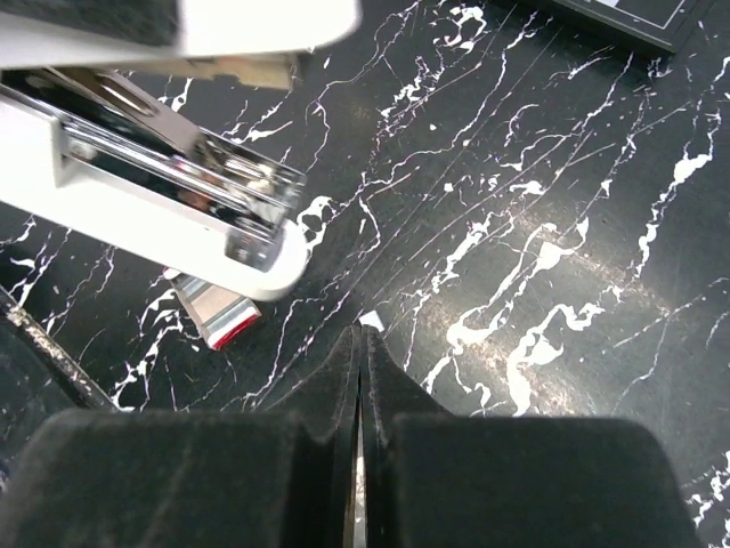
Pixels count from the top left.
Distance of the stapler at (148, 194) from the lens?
Approx. 10 cm.
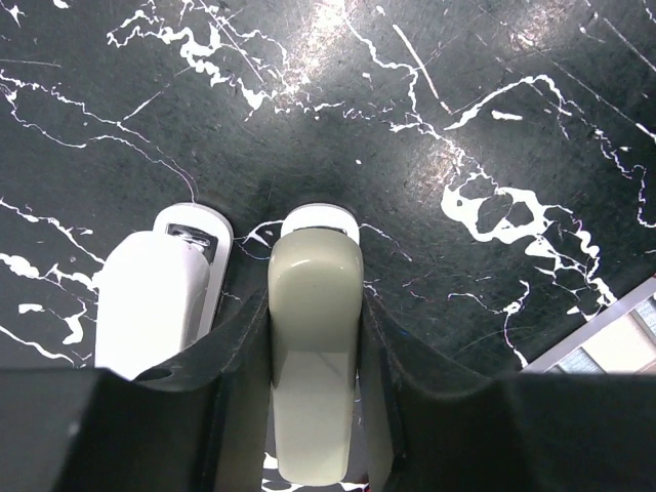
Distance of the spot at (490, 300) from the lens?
Approx. 17 cm.
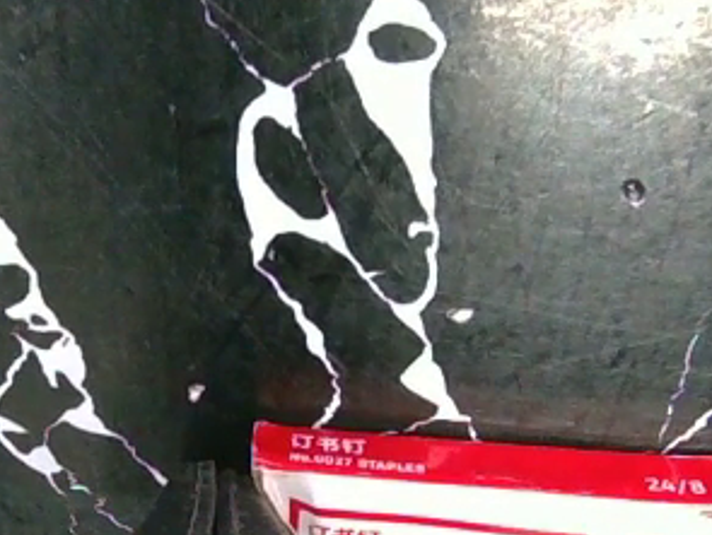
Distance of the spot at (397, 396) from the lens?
Approx. 14 cm.
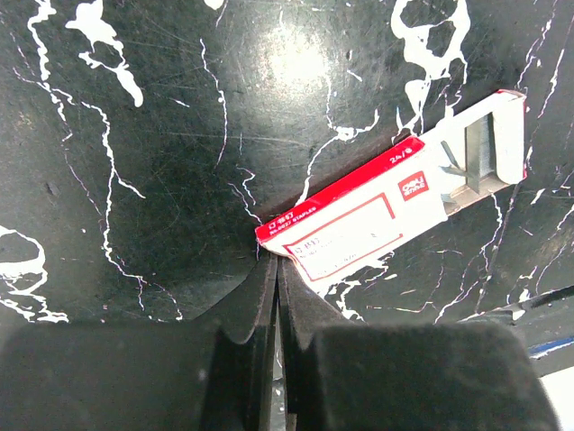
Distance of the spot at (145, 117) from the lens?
Approx. 10 cm.
